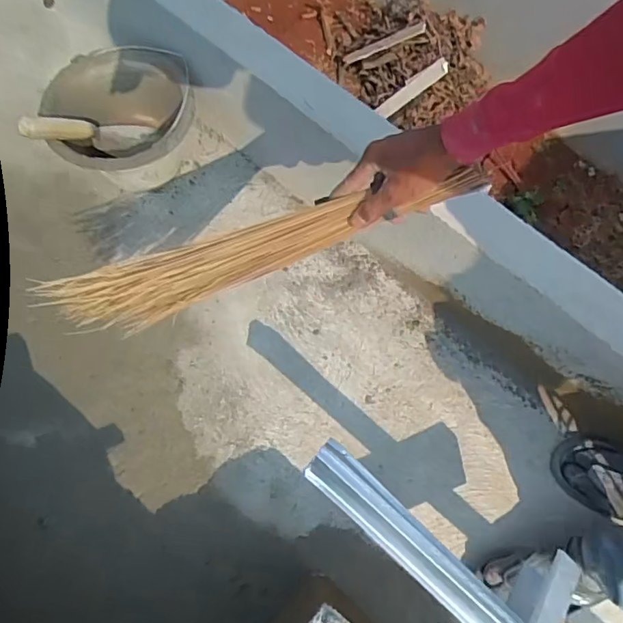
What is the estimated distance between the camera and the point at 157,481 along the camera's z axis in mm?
852

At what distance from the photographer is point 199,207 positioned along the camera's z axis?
1.034 meters

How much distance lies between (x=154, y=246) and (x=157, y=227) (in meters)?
0.039

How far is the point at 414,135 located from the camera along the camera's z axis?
52.2cm

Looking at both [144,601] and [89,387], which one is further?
[89,387]

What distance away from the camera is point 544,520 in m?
0.838

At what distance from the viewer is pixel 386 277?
99.4 cm

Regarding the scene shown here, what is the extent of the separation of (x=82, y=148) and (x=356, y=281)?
573mm

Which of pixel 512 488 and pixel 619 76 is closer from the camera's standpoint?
pixel 619 76

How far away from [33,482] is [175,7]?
828mm

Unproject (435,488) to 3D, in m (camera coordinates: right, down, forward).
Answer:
(0.208, 0.298, 0.869)

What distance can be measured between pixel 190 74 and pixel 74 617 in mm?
931

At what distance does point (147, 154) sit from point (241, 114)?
0.204m

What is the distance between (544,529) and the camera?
83.1cm

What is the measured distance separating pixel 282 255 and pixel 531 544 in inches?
24.24

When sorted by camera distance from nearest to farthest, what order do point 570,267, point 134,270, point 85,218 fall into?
point 134,270, point 570,267, point 85,218

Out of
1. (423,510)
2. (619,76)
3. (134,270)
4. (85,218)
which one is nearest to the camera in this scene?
(619,76)

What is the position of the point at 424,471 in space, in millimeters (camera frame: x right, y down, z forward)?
(192, 270, 877)

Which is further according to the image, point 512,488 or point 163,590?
point 512,488

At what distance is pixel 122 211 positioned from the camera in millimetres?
1019

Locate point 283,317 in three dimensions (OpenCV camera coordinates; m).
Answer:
(-0.053, 0.011, 0.961)

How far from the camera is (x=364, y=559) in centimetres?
82.8

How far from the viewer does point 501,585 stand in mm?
775
